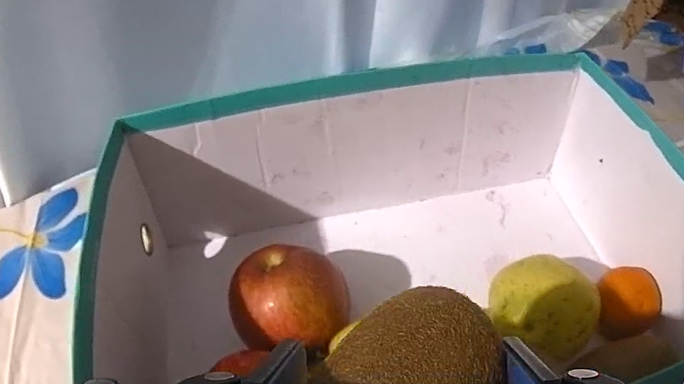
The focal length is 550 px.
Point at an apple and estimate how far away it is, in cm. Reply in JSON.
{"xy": [285, 294], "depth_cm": 25.6}
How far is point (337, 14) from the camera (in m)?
0.44
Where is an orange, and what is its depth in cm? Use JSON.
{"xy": [631, 298], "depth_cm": 28.2}
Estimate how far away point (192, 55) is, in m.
0.40
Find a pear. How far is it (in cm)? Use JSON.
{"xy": [543, 305], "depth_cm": 25.4}
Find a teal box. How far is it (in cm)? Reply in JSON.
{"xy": [95, 246], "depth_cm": 21.4}
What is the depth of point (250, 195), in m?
0.33
